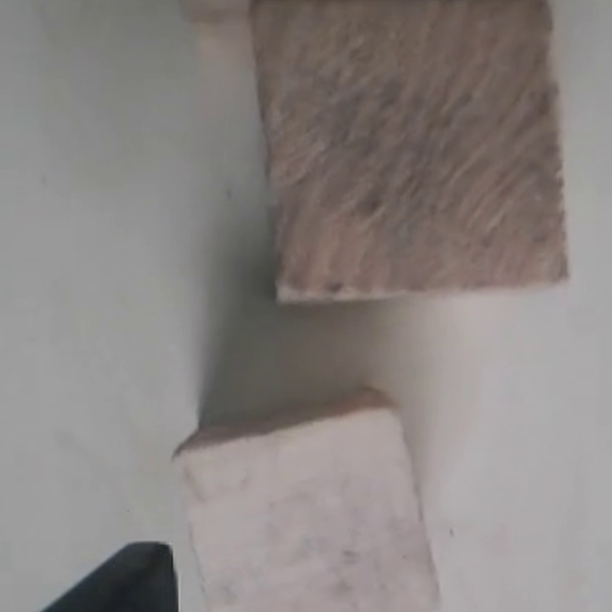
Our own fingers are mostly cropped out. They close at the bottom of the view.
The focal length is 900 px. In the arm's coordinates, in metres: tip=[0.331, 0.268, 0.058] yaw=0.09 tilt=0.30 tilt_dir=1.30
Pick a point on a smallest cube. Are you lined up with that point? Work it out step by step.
Smallest cube: pixel (310, 523)
Where the gripper would land: (395, 550)
Error right in the image ≈ -0.015 m
Error up in the image ≈ 0.004 m
Image right, in the arm's axes = (cos(yaw), sin(yaw)) = (cos(0.09), sin(0.09)) = (0.996, 0.090)
Image up, in the arm's axes = (-sin(yaw), cos(yaw)) = (-0.090, 0.996)
Move = error right × image right + error up × image up = -0.015 × (0.996, 0.090) + 0.004 × (-0.090, 0.996) = (-0.015, 0.003) m
Target = tip + move = (0.331, 0.268) + (-0.015, 0.003) = (0.316, 0.271) m
Distance to move = √((-0.015)² + 0.003²) = 0.015 m
Lined up (within 0.02 m)? 0.015 < 0.02, so yes
